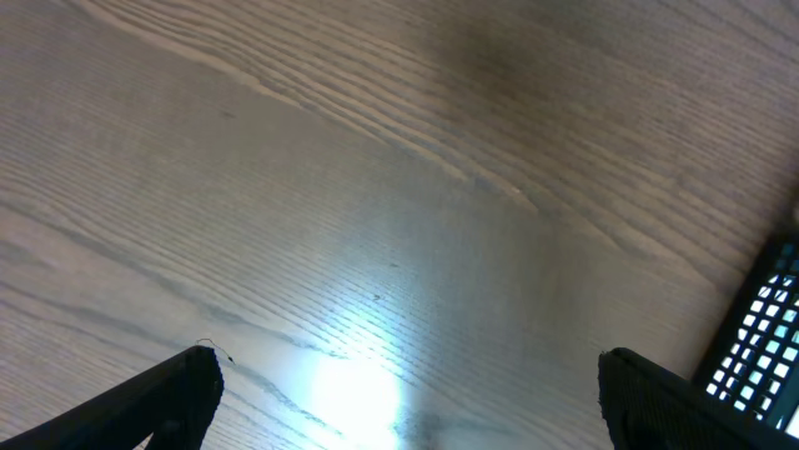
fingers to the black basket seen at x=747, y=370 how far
The black basket seen at x=747, y=370 sits 328 millimeters from the gripper's fingertips.
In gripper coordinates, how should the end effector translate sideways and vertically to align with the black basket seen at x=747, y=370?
The sideways and vertical offset from the gripper's axis to the black basket seen at x=747, y=370 is 252 millimeters right and 152 millimeters down.
